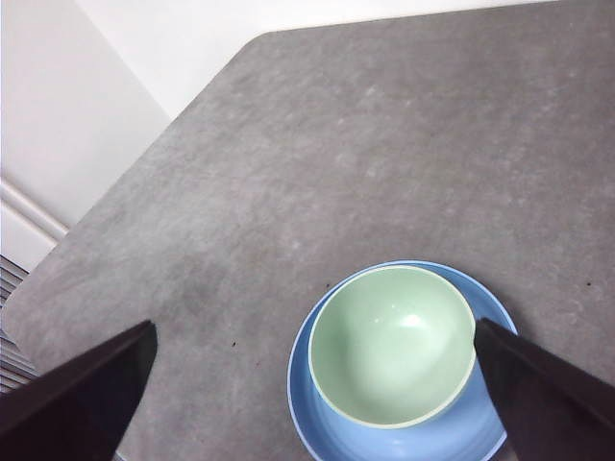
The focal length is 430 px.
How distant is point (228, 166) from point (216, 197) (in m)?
0.07

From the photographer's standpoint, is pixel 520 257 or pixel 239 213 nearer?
pixel 520 257

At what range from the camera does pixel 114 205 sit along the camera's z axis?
30.52 inches

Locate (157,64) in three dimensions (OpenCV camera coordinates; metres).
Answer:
(-0.458, -0.477, 1.263)

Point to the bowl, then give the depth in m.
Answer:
[392,344], 0.396 m

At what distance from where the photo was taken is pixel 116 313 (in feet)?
1.93

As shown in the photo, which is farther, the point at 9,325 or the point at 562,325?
the point at 9,325

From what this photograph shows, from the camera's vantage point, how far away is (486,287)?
0.40m

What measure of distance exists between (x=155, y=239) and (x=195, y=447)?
1.099ft

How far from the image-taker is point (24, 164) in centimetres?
122.2

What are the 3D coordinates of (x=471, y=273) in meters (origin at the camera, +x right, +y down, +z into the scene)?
(0.150, 0.042, 0.417)

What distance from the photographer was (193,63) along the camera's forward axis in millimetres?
1189

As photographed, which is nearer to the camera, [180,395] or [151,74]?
[180,395]

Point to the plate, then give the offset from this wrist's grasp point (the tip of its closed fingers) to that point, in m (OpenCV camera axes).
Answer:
(479, 438), offset (0.122, 0.126, 0.201)

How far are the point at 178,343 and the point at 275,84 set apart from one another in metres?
0.52

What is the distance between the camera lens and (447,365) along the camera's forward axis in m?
0.36

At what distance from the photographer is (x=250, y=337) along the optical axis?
473 mm

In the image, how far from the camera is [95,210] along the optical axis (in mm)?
790

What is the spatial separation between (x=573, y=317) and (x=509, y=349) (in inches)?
12.01
